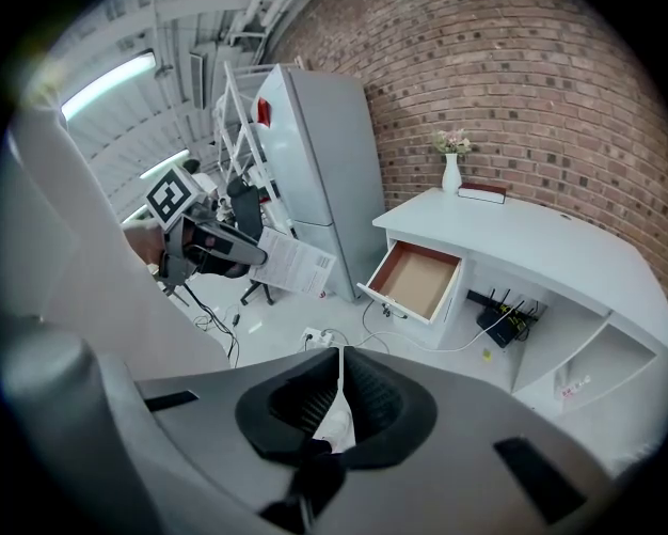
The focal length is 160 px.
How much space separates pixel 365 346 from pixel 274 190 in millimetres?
1366

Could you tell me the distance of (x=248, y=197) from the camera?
1405 millimetres

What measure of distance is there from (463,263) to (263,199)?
1.671 meters

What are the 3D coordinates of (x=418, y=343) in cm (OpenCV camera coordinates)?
(53.8, 48.6, 90.6)

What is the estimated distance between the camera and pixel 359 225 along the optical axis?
1.082m

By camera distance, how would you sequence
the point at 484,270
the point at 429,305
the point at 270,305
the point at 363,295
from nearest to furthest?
the point at 429,305 < the point at 484,270 < the point at 363,295 < the point at 270,305

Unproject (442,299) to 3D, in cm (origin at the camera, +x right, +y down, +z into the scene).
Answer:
(36.8, 11.0, 48.3)

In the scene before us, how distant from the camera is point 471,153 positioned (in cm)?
59.2

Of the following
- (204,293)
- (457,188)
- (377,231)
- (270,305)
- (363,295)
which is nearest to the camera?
(457,188)

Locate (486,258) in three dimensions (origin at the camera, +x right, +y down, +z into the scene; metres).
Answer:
(0.457, -0.025, 0.377)

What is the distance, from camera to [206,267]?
227mm

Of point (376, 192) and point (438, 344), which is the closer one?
point (438, 344)

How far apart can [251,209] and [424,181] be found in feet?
4.941

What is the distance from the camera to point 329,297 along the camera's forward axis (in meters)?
1.469

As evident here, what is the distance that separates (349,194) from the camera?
94.3 cm

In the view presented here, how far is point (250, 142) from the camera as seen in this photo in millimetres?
925

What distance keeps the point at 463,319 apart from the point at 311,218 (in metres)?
1.254

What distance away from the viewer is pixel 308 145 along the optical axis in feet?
2.256

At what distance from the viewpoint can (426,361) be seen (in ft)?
2.639

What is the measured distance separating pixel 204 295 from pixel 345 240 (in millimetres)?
2401

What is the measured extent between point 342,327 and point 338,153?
3.809ft

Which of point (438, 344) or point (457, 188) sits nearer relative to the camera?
point (457, 188)

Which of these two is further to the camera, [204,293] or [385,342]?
[204,293]
